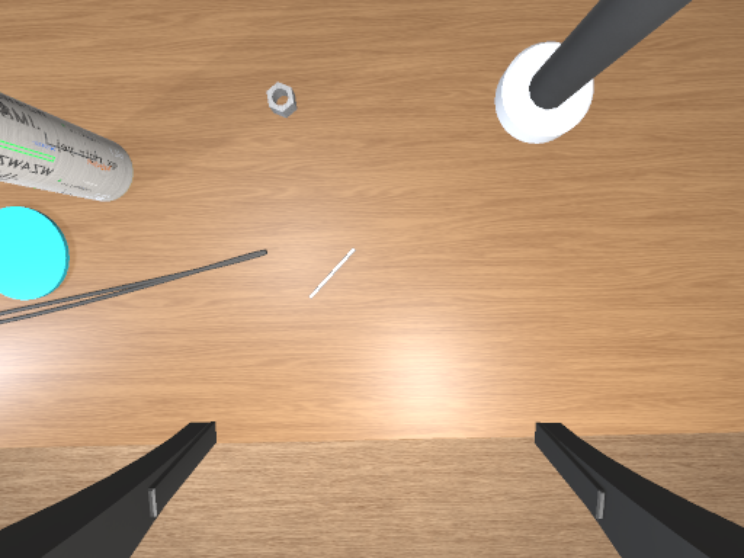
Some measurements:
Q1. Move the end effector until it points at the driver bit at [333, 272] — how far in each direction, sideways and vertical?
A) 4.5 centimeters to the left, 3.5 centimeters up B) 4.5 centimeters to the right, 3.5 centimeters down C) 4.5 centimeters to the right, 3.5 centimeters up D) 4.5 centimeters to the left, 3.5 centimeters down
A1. A

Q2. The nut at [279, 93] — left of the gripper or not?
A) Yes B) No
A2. A

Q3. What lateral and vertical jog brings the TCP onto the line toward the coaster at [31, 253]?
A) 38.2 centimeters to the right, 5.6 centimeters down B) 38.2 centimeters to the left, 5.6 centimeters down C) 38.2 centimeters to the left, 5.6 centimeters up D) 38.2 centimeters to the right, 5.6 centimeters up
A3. C

